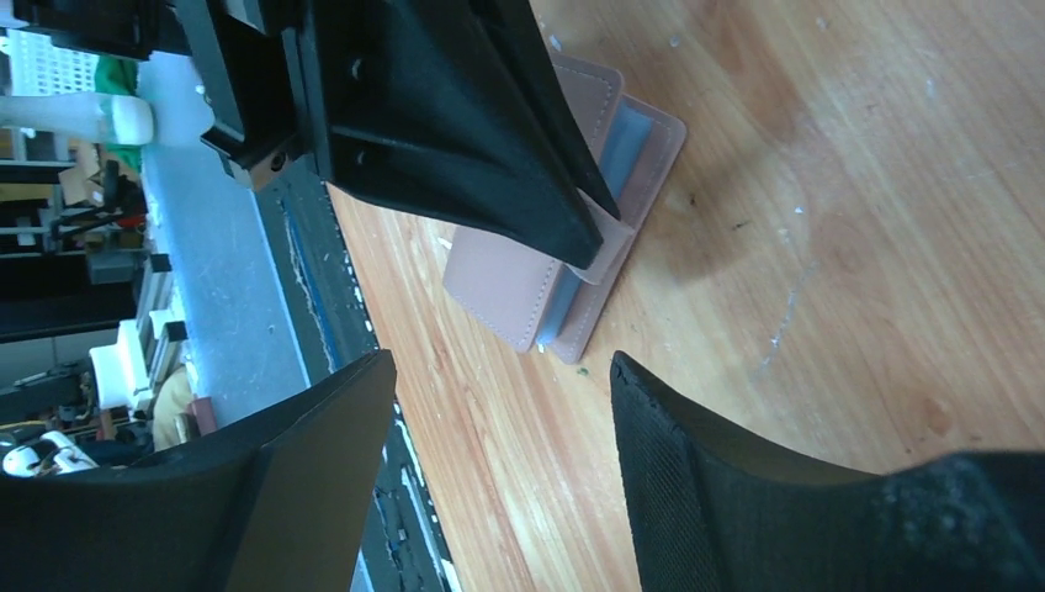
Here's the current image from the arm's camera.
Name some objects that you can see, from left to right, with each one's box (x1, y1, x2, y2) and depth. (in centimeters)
- white plastic bottle: [0, 92, 154, 146]; 73.2 cm
- cardboard box: [59, 139, 140, 206]; 383.9 cm

